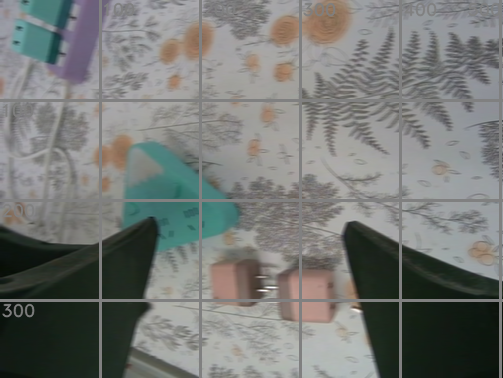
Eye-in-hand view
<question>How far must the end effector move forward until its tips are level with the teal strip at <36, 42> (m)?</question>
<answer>0.316</answer>
